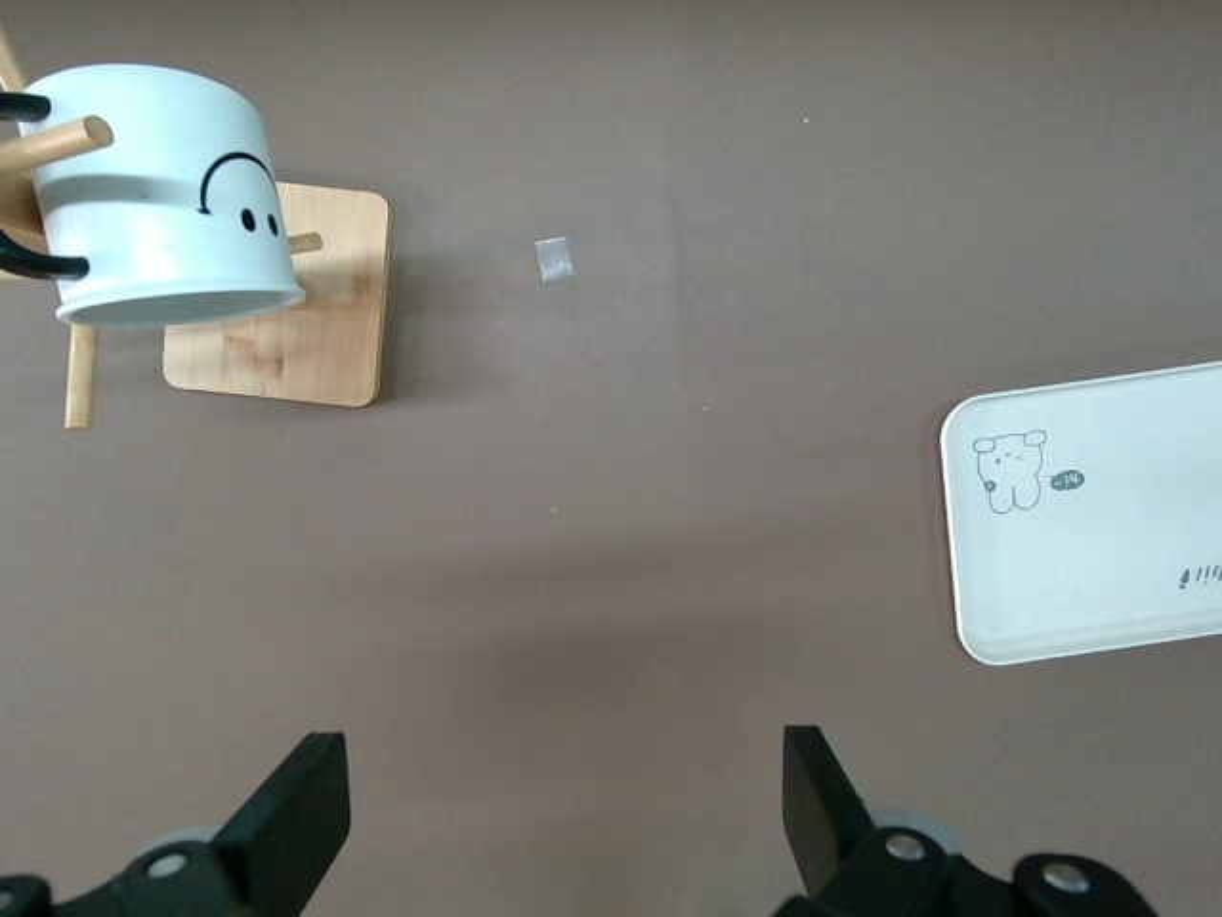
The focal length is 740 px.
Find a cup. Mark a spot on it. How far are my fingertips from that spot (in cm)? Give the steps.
Where the fingertips would meet: pixel (570, 746), depth ≈ 16.4 cm
Cup: pixel (163, 199), depth ≈ 27.5 cm
Ahead = object depth - fingertip depth = 27.5 - 16.4 = 11.1 cm
Right of the fingertips ≈ -16.0 cm
Down from the fingertips ≈ -16.2 cm
Distance = √(ahead² + right² + down²) = √(11.1² + (-16.0)² + (-16.2)²) = 25.3 cm
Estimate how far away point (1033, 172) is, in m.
0.563
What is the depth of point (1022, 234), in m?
0.567
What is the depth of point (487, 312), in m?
0.564
